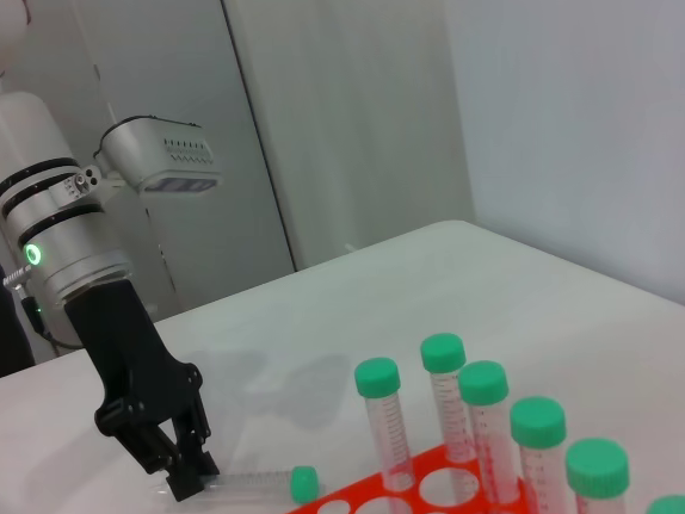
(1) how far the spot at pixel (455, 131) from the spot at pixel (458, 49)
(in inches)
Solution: 13.4 in
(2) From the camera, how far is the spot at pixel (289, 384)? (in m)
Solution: 0.590 m
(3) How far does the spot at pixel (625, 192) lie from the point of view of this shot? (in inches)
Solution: 23.6 in
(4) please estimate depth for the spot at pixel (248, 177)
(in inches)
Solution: 74.1 in
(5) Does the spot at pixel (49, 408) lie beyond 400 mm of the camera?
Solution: yes
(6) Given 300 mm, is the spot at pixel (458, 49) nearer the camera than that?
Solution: no
